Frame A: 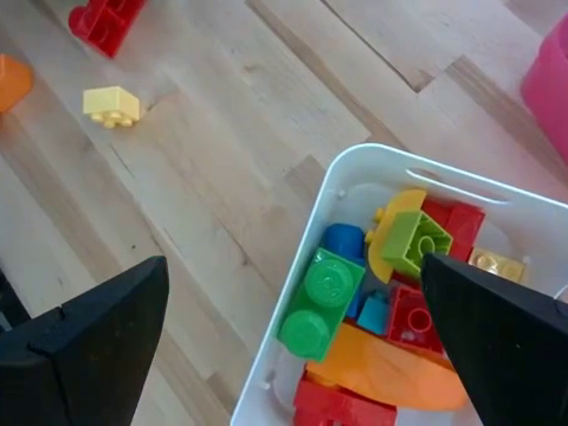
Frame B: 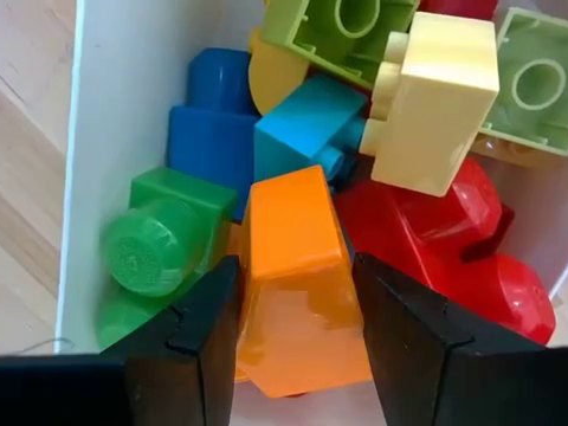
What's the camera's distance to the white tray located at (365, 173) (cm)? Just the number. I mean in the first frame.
26.3
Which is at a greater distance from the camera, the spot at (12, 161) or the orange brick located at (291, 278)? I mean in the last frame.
spot at (12, 161)
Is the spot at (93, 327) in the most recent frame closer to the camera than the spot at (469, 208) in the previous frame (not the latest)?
Yep.
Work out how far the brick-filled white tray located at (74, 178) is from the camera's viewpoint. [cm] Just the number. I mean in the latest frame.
9.3
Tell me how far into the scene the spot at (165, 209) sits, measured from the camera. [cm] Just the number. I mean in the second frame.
11.4
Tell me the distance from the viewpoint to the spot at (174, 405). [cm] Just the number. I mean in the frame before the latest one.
29.9
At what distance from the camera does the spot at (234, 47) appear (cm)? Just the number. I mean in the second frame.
15.4
